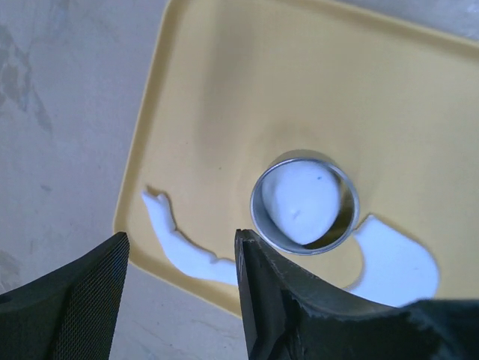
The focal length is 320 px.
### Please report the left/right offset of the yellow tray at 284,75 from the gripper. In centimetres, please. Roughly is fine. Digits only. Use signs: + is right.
+6

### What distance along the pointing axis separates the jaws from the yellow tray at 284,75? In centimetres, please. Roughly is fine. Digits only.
10

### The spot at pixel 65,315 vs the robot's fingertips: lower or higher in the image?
lower

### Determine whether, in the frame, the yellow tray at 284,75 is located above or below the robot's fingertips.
above

